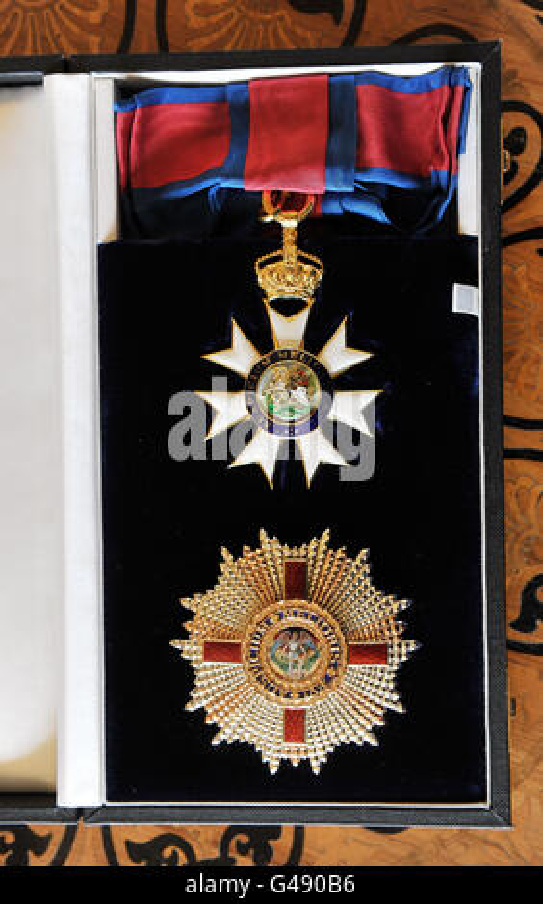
**Find the distance between the crown ornament at (289, 256) and the camera.
A) 10.1 in B) 14.5 in C) 6.9 in D) 4.8 in**
B) 14.5 in

**Estimate the real-world distance between the crown ornament at (289, 256) and the blue and red striped ribbon at (293, 143).
A) 2.8 in B) 0.4 in C) 0.8 in D) 1.5 in**
D) 1.5 in

**What's the z-distance of the blue and red striped ribbon at (293, 143) from the camera?
A) 32.4 in B) 14.5 in C) 21.7 in**
B) 14.5 in

**I need to know if the white enamel cross medal at (287, 366) is closer than 30 in to the camera.
A) No B) Yes**
B) Yes

**what is distance of the gold radiating rays at (309, 616) to the camera
A) 27.1 in B) 50.5 in C) 14.5 in**
C) 14.5 in

**From where this photo was taken, how far away is the surface at (397, 443)?
A) 23.4 in B) 14.6 in**
B) 14.6 in

**The surface at (291, 339) — depth?
A) 49.8 in B) 27.1 in C) 14.7 in D) 91.6 in**
C) 14.7 in

